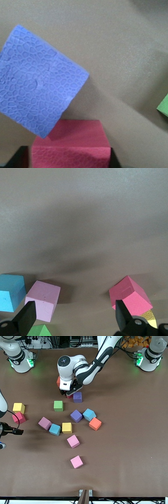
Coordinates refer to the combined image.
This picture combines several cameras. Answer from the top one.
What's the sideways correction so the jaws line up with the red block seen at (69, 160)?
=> Maybe 0.5 centimeters right.
